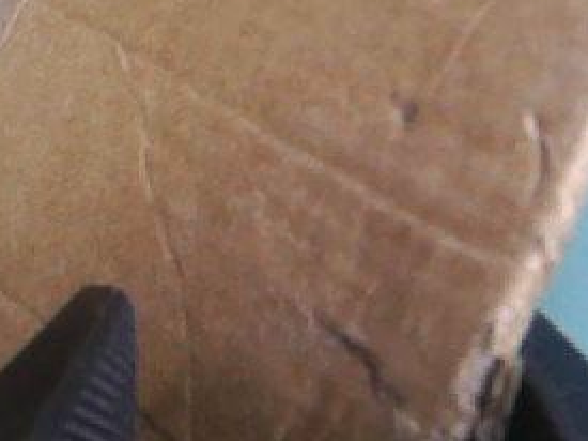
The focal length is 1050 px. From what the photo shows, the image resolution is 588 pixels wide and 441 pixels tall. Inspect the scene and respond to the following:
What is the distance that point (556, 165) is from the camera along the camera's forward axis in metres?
0.095

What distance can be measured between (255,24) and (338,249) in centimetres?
3.4

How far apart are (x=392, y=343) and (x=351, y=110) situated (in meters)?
0.026

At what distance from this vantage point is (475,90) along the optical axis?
0.104 m

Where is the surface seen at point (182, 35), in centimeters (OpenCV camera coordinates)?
(-1.5, -2.5, 14.3)

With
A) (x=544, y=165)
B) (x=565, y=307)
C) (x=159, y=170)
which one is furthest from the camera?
(x=565, y=307)

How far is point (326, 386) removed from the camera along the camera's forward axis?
110 mm

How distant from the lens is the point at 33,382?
97 millimetres

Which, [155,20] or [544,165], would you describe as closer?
[544,165]

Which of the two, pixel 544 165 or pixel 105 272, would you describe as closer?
pixel 544 165

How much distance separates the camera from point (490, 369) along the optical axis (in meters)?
0.099

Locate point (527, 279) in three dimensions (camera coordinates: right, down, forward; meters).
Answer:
(0.021, 0.005, 0.097)

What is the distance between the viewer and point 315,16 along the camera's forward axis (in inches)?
4.81

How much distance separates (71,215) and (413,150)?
2.55 inches

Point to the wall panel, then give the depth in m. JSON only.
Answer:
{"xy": [356, 75], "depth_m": 0.115}

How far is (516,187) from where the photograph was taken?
3.89 inches

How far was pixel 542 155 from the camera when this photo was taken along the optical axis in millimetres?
96
